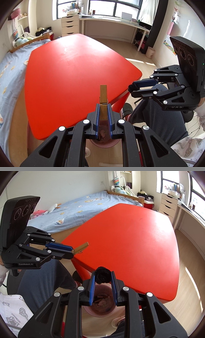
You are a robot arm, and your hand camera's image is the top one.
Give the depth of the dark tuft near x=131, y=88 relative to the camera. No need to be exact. 0.16 m
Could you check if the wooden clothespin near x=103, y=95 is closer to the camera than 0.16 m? yes
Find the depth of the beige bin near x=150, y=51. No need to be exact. 1.38 m
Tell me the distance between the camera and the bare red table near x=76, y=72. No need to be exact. 0.30 m
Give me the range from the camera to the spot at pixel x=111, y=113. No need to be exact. 0.10 m
